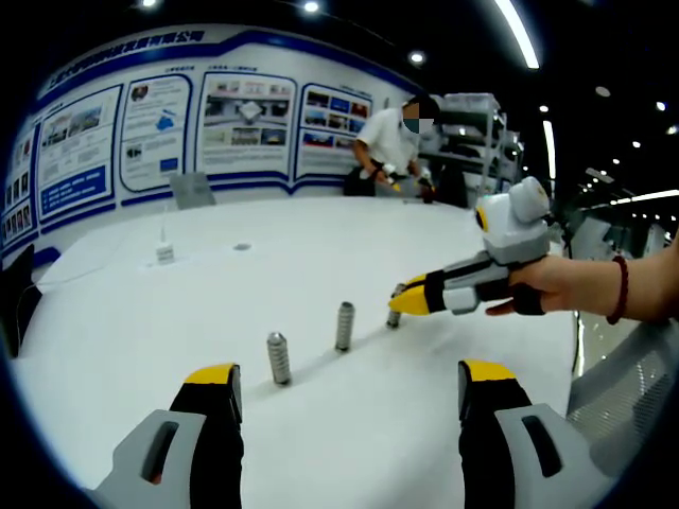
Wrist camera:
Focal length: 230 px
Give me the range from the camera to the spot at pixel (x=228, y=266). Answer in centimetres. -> 36.7
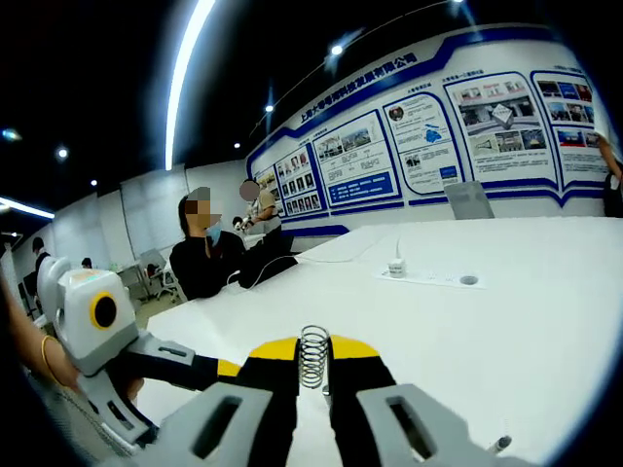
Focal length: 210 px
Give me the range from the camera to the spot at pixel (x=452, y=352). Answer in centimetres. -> 18.6
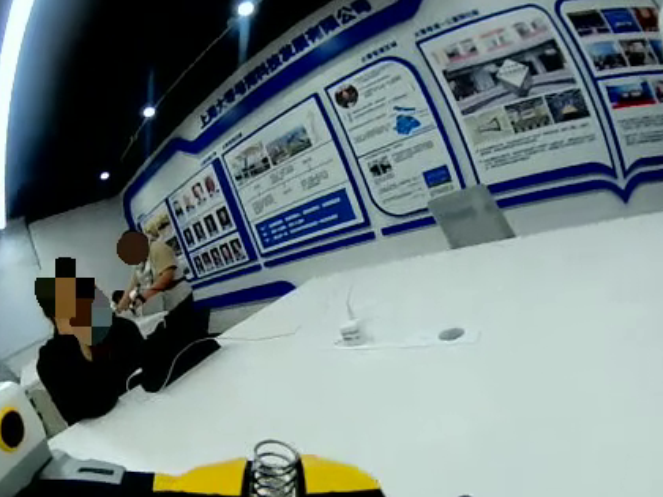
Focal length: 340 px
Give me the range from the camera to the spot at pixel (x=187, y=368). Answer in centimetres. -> 69.3
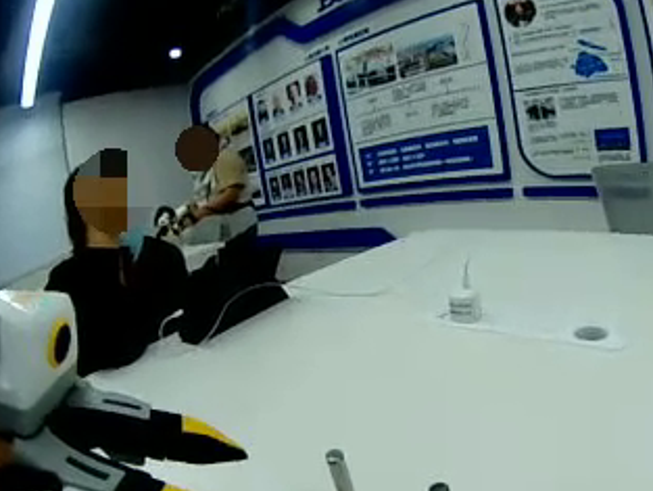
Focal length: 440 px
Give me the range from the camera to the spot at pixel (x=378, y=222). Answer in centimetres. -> 310.3
